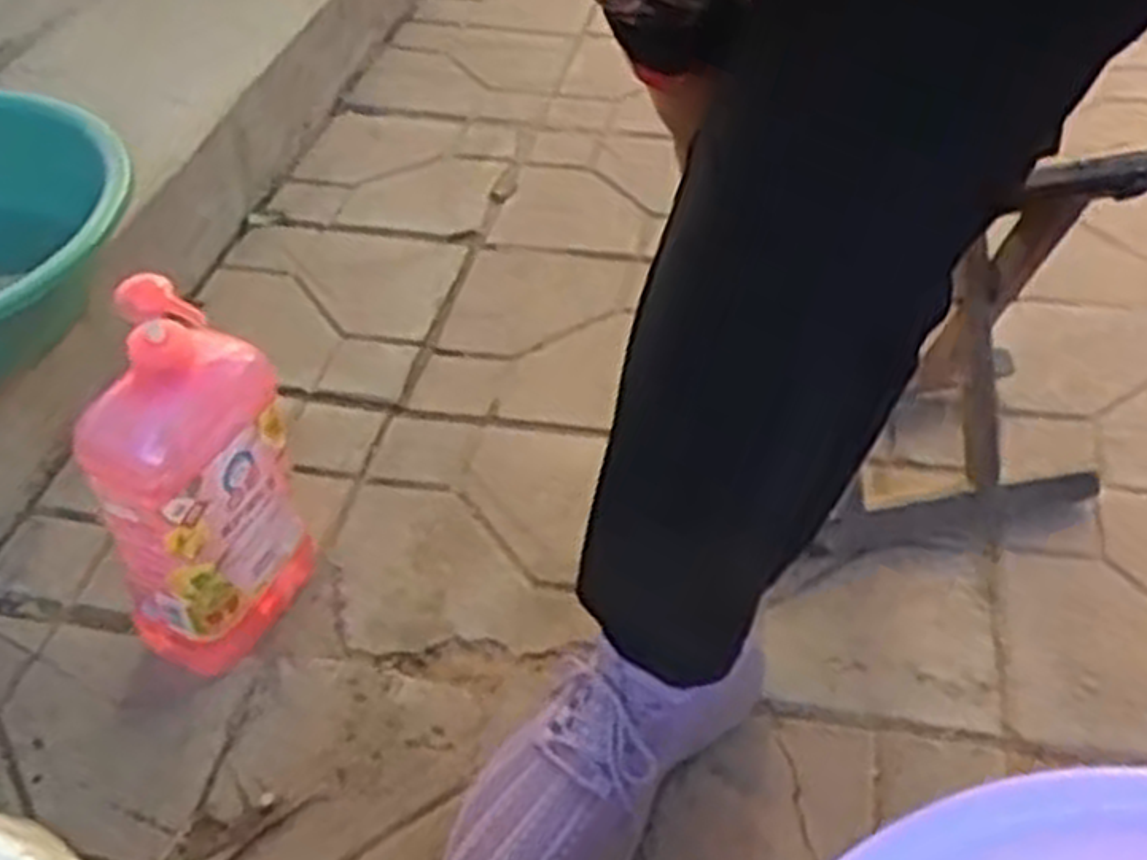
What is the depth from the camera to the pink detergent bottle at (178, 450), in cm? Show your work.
Edges: (140, 273), (227, 670)
Real size parallel to the image plane: about 25.3 cm
Size in the image = sqrt((227 - 140)^2 + (670 - 273)^2) = 406 px
Focal length: about 1230 px
Distance from the camera = focal length * real size / size in the image = 1230 * 25.3 / 406 = 76.6 cm
